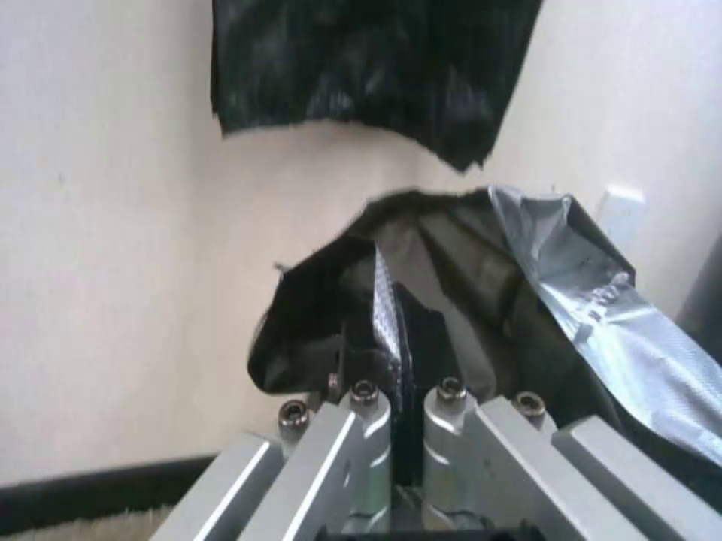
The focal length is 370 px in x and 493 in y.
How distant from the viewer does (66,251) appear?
0.317 m

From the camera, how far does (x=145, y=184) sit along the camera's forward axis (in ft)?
1.051

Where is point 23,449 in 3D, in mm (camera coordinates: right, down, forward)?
(-355, 139, 383)

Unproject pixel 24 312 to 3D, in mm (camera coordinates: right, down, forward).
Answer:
(-301, 26, 325)

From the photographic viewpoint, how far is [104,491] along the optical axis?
42.5 cm

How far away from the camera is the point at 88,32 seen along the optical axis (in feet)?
0.871

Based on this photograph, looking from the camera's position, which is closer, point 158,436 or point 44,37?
point 44,37

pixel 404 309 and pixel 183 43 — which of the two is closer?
pixel 404 309

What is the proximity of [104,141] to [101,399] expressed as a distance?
0.217 m

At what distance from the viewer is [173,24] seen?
11.03 inches

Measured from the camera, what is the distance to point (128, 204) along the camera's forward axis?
0.321m

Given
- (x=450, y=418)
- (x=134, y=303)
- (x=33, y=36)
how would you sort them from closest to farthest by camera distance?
(x=450, y=418) → (x=33, y=36) → (x=134, y=303)

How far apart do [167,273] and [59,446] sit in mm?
199

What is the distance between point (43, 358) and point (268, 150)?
0.866ft

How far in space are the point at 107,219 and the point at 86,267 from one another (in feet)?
0.141

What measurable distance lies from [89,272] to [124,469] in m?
0.205

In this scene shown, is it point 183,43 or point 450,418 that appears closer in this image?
point 450,418

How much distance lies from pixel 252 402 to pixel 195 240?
18.4cm

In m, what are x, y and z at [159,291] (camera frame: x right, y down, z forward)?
(-0.202, 0.014, 0.367)

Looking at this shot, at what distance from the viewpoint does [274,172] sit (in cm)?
36.5

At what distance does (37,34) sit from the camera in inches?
10.14

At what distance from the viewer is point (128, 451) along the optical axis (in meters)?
0.426

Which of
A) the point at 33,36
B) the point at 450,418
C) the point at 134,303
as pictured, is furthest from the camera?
the point at 134,303
